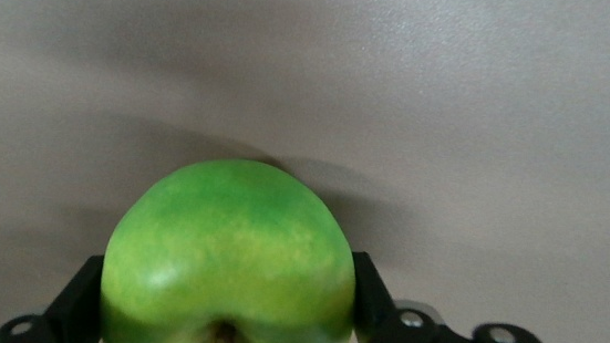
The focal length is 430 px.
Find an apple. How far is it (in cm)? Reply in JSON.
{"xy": [227, 278], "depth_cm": 11.0}
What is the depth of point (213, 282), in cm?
11.0
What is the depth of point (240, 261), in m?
0.111
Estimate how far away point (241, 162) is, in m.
0.138
